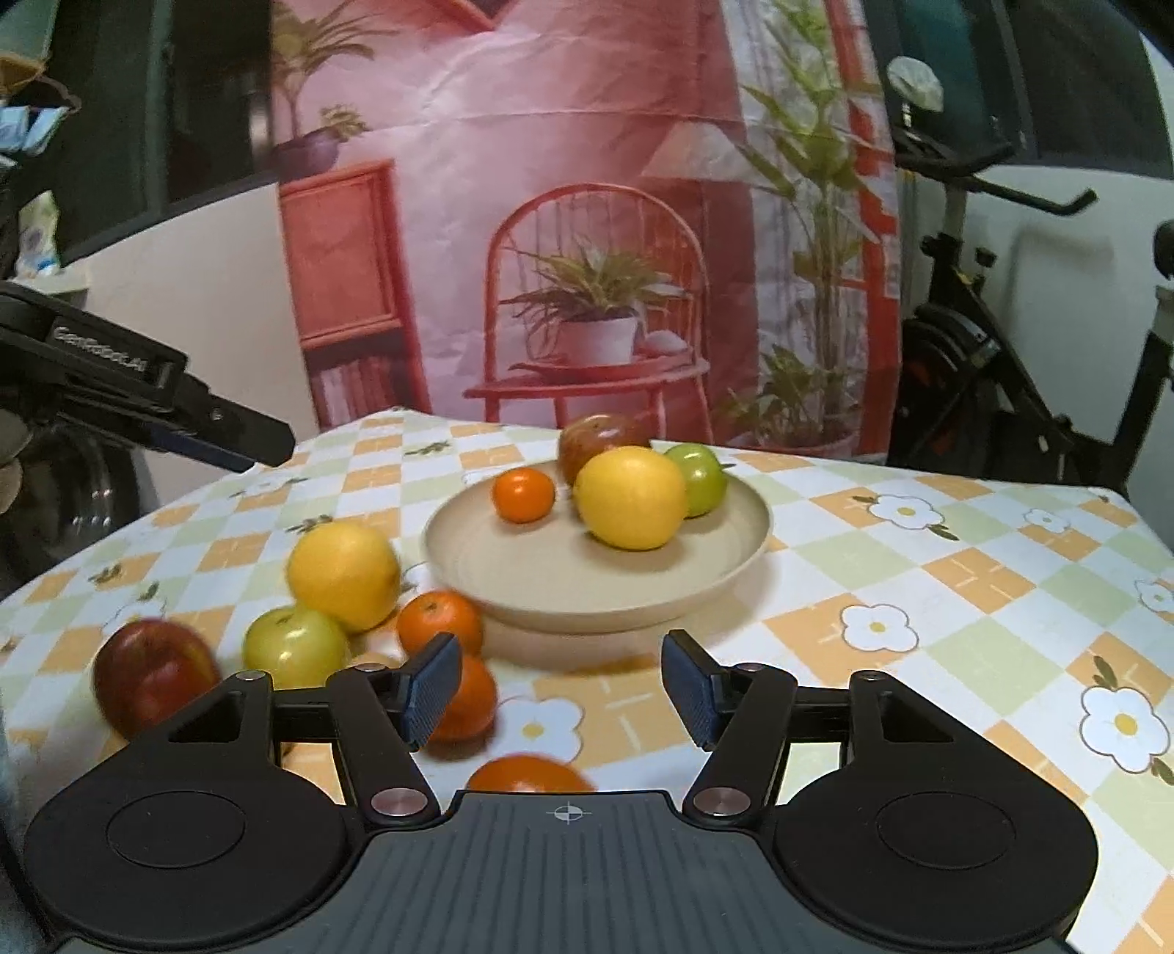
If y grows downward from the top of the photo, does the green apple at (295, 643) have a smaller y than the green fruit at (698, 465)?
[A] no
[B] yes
[A] no
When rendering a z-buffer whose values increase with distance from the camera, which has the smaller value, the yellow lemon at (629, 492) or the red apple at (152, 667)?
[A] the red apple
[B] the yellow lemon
[A] the red apple
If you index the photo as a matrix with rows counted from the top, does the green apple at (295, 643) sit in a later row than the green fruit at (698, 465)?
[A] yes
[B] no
[A] yes
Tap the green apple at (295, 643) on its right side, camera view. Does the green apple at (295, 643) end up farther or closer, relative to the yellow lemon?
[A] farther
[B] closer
[A] farther
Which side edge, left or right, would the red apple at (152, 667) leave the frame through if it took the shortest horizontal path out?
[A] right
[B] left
[B] left
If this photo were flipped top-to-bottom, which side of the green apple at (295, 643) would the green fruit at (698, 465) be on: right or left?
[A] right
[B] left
[A] right
